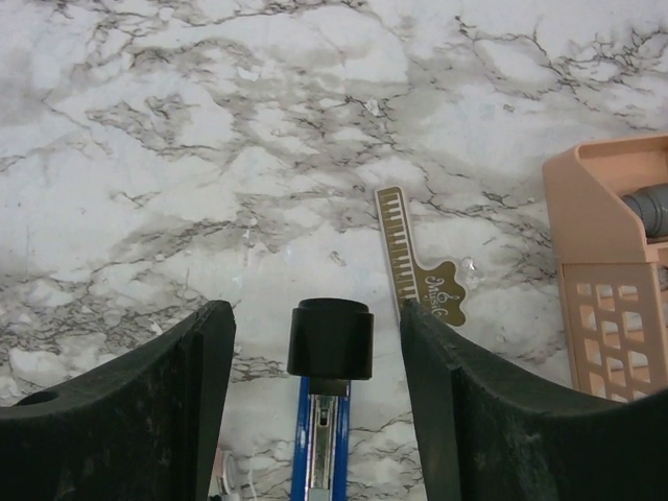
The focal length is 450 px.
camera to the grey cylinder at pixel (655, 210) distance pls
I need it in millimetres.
Roughly 267 millimetres.
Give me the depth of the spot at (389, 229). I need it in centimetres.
Roughly 29.1 centimetres.
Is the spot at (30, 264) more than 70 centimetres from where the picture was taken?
Nope.
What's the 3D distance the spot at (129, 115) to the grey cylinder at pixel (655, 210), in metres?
Roughly 0.337 metres.
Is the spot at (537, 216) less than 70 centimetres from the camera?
Yep.
